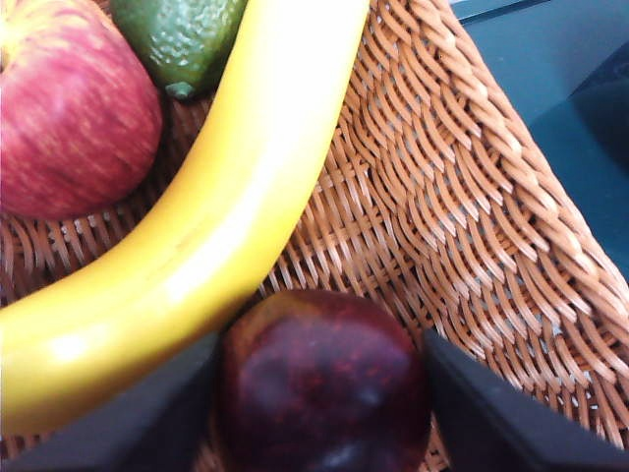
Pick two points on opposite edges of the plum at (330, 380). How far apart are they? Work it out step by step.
Physical span ≈ 4.9 cm
Edge pixels: (219, 380), (426, 380)
Span in pixels = 426 - 219 = 207 px
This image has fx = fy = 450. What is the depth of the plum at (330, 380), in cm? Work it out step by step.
Depth = focal length × physical span / span in pixels = 450 × 4.9 / 207 = 10.7 cm
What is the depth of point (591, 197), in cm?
19.9
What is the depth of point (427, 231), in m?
0.166
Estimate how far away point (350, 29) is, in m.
0.148
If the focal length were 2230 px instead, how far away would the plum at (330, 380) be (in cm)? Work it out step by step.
Depth = focal length × physical span / span in pixels = 2230 × 4.9 / 207 = 52.8 cm
